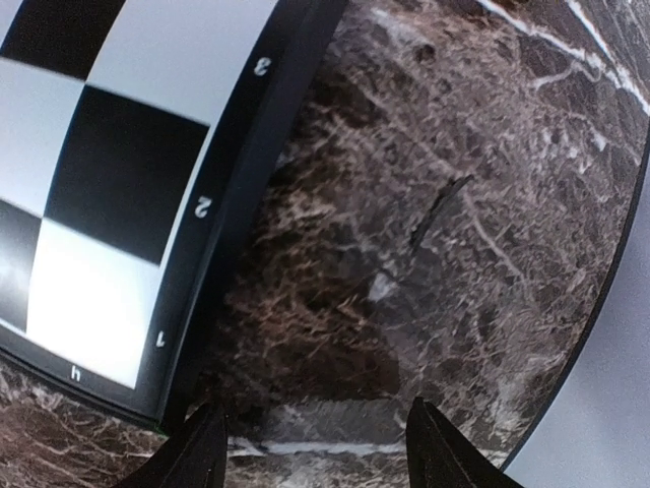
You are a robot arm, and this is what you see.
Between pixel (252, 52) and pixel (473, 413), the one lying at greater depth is pixel (473, 413).
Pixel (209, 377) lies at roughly 9 cm from the camera.
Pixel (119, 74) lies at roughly 6 cm from the camera.
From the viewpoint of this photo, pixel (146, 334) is 7 cm away.
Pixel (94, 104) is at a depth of 6 cm.
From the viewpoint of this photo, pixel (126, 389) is 7 cm away.
